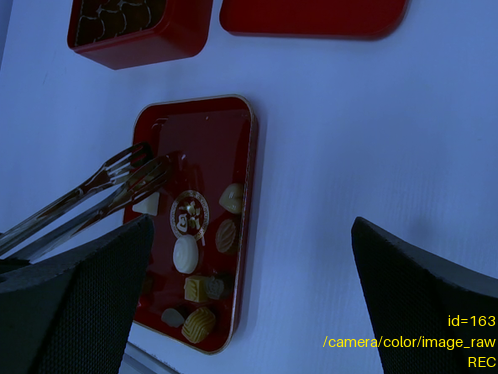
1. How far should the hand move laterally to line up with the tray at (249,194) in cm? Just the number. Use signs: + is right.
-0.6
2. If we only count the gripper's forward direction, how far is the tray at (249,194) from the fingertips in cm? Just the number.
10.4
